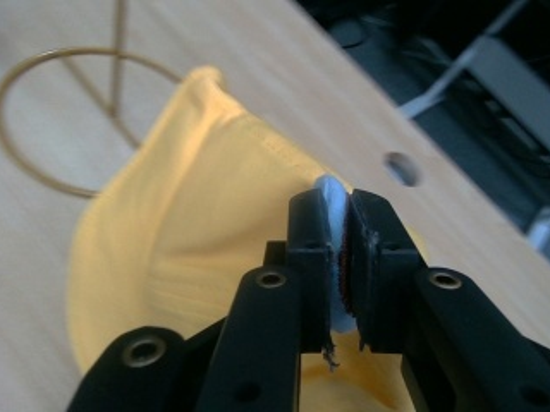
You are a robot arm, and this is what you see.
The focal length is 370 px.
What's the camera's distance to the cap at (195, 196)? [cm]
approximately 16.5 cm
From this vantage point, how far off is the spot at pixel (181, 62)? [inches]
approximately 15.1 in
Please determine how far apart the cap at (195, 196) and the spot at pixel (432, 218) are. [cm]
approximately 32.3 cm
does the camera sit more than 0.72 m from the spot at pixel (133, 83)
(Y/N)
N
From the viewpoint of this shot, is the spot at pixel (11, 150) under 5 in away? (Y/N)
N
